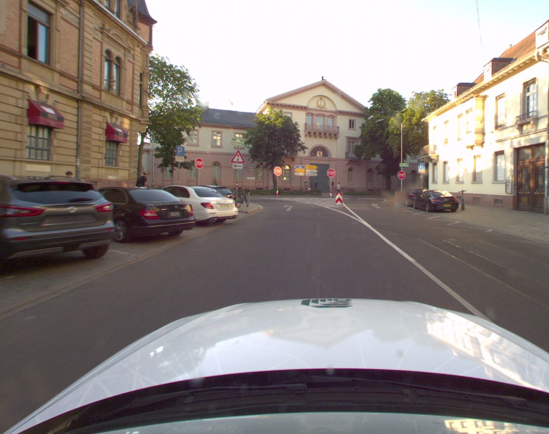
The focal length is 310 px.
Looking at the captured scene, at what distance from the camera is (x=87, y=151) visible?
16483mm

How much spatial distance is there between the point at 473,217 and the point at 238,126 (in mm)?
35557

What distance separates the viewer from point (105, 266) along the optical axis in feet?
20.7

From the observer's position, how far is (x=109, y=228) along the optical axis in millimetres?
6401

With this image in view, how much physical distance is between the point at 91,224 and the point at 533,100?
2021cm

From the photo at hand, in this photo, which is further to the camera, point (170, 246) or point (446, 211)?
point (446, 211)

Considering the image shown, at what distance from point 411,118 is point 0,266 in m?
37.8

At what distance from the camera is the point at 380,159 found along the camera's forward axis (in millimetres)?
50158

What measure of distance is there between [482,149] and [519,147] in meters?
3.58

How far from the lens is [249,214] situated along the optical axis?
56.1ft

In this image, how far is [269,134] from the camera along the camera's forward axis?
38677 mm

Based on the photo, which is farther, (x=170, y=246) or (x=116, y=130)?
(x=116, y=130)

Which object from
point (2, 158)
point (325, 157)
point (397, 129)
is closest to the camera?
point (2, 158)

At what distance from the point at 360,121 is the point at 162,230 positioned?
4600 centimetres

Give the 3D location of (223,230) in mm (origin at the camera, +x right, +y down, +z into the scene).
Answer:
(-1600, 418, 10768)

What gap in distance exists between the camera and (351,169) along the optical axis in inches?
1925

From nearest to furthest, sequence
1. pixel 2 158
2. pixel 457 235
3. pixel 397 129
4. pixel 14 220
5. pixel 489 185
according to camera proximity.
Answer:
pixel 14 220 < pixel 457 235 < pixel 2 158 < pixel 489 185 < pixel 397 129

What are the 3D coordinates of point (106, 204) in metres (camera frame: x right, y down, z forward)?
(-3.06, -0.28, 6.30)

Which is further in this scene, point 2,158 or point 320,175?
point 320,175

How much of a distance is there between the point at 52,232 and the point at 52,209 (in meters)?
0.37

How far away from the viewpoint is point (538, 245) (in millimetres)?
7367

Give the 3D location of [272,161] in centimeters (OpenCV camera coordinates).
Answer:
(-4, -702, 3879)

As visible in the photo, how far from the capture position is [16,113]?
13.1 metres
